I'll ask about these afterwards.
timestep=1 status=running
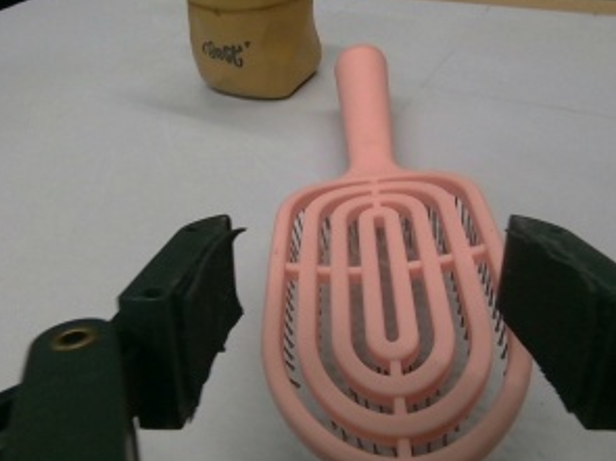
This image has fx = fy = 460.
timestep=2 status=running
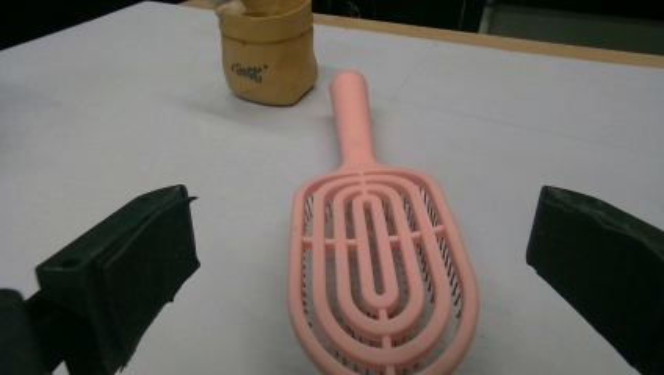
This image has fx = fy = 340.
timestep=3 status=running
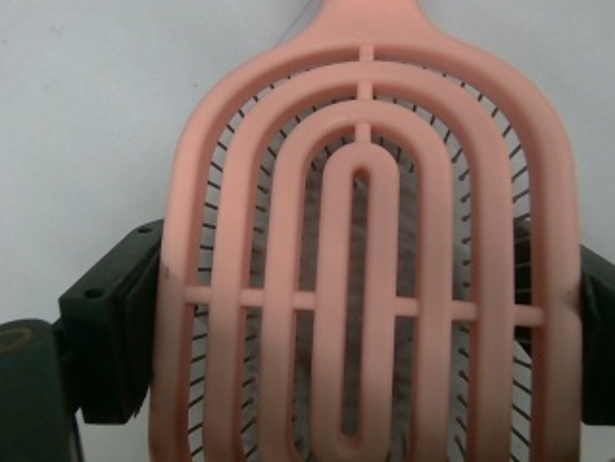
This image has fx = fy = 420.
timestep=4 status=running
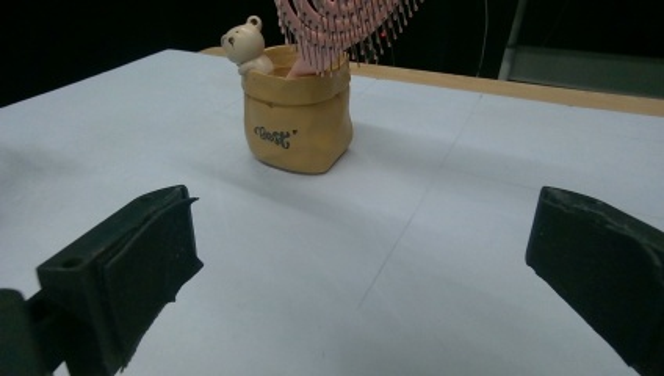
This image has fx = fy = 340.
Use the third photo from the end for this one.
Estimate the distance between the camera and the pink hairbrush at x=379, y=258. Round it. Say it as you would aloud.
fifteen centimetres
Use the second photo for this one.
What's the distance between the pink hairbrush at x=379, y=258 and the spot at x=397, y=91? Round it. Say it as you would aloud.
twenty-one centimetres
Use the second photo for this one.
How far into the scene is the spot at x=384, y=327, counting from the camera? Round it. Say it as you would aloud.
twelve centimetres
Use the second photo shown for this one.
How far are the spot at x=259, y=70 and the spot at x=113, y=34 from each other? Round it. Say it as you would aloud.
thirty-three centimetres
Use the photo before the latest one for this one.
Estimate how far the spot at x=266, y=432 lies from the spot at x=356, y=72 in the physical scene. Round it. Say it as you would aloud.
six centimetres
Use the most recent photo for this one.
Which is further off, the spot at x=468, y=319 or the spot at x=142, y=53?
the spot at x=142, y=53
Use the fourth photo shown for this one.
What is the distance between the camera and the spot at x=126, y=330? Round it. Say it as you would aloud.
six centimetres
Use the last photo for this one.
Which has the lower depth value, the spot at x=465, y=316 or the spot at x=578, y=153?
the spot at x=465, y=316
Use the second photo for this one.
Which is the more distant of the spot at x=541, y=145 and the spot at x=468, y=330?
the spot at x=541, y=145
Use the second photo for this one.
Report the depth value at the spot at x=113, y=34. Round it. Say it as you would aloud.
forty-seven centimetres
